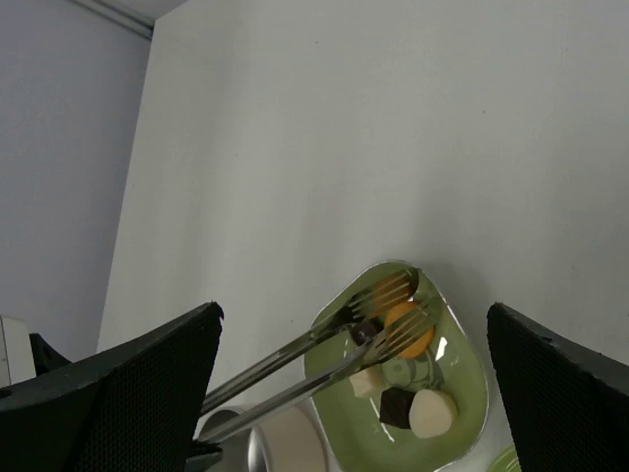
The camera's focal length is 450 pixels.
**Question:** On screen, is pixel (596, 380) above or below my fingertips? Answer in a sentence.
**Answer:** In the picture, pixel (596, 380) is below the fingertips.

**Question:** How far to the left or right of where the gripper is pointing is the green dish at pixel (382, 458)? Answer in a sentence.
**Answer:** For the fingers to line up with the green dish at pixel (382, 458), the hand should shift 2.0 centimetres right.

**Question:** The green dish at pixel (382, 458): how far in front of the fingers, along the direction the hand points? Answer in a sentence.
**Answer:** To be level with the green dish at pixel (382, 458), the gripper must still advance 1.4 centimetres.

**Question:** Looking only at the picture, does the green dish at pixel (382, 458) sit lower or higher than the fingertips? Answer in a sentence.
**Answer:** In the picture, the green dish at pixel (382, 458) appears lower than the fingertips.

